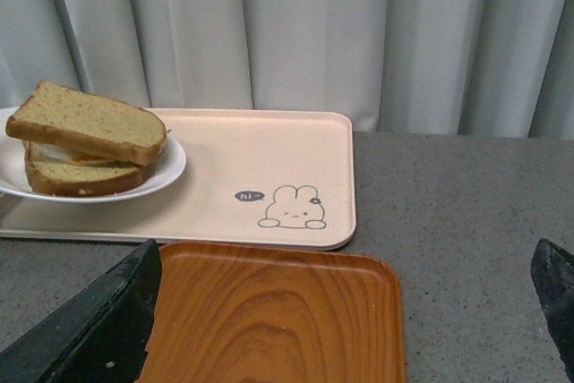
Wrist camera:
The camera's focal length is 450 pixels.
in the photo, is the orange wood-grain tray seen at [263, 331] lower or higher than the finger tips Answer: In the photo, the orange wood-grain tray seen at [263, 331] appears lower than the finger tips.
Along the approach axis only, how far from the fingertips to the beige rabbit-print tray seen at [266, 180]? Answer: 35.6 cm along the approach axis.
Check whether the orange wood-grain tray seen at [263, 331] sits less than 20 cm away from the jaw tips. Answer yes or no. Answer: No.
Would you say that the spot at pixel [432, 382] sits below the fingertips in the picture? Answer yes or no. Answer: Yes.
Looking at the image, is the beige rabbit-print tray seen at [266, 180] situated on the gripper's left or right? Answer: The beige rabbit-print tray seen at [266, 180]? left.
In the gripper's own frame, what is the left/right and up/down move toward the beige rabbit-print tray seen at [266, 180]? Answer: Go 4.8 cm left and 22.1 cm down.
